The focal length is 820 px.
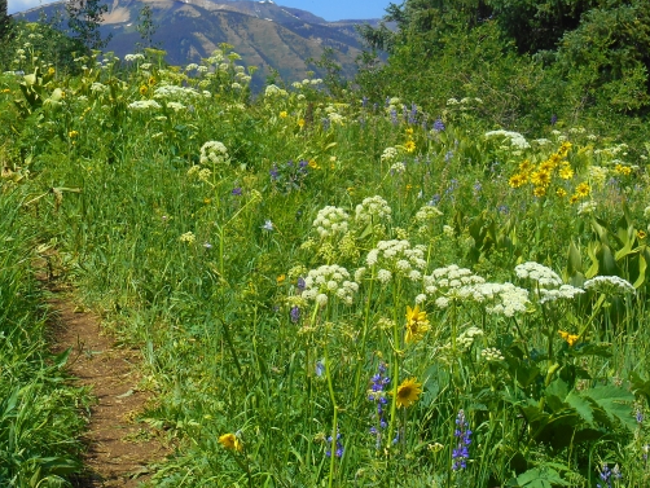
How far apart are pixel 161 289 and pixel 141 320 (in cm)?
29

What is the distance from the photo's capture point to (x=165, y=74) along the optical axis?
285 inches

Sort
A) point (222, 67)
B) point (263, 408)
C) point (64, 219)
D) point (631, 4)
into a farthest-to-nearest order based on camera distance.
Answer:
1. point (631, 4)
2. point (222, 67)
3. point (64, 219)
4. point (263, 408)

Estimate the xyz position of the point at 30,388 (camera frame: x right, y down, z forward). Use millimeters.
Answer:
(-1029, 507, 2961)

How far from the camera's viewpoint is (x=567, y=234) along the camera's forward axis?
16.4ft

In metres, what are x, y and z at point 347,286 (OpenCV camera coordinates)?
(0.07, 0.12, 2.42)

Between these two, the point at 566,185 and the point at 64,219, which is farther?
the point at 566,185

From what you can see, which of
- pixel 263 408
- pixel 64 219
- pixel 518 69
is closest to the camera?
pixel 263 408

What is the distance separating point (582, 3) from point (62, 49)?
12336 mm

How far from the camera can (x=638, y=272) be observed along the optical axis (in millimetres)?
4183

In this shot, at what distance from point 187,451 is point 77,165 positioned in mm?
3004

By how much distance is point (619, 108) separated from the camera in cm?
1233

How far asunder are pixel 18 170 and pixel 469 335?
157 inches

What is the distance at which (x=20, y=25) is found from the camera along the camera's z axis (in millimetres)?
9475

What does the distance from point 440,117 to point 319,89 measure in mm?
2832

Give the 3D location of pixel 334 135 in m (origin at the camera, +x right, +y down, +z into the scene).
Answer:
(0.08, -0.92, 6.94)

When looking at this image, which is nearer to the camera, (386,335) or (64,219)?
(386,335)

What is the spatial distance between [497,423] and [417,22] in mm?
18318

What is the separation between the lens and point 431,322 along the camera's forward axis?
325cm

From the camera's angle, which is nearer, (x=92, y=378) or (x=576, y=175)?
(x=92, y=378)

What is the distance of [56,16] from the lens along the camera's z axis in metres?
17.7

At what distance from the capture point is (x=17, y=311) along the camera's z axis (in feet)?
11.9

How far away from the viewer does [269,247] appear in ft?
14.4
